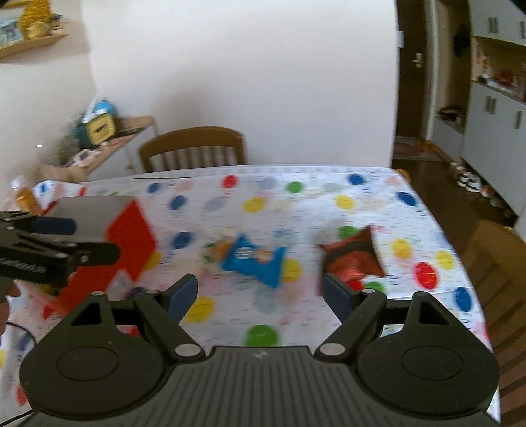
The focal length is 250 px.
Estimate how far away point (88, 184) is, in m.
0.665
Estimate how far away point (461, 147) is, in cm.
172.1
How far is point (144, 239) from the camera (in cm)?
37.6
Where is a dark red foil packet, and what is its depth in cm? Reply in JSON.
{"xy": [353, 259], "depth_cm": 28.4}
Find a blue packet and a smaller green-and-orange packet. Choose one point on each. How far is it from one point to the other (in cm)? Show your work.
Blue packet: pixel (254, 259), depth ~ 32.5 cm
Smaller green-and-orange packet: pixel (215, 249), depth ~ 35.1 cm
Offset across the image ~ 5.8 cm
Depth offset = 35.1 - 32.5 = 2.6 cm
Distance = sqrt(offset across the image**2 + depth offset**2) = sqrt(5.8**2 + 2.6**2) = 6.4 cm
